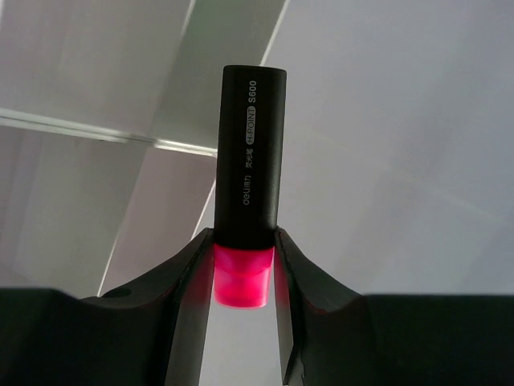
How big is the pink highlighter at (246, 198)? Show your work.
Actual size ≈ 9.7 cm
Edge pixels: (239, 307), (255, 66)
Size in the image = √((255 − 239)² + (307 − 66)²) = 242 px
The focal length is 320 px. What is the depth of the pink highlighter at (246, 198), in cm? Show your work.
Distance from the camera = focal length × actual size / size in the image = 320 × 9.7 / 242 = 12.8 cm
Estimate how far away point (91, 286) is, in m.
0.15
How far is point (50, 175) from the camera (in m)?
0.15
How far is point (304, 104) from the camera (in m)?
0.51
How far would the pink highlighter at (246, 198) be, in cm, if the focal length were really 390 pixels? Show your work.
Distance from the camera = focal length × actual size / size in the image = 390 × 9.7 / 242 = 15.6 cm
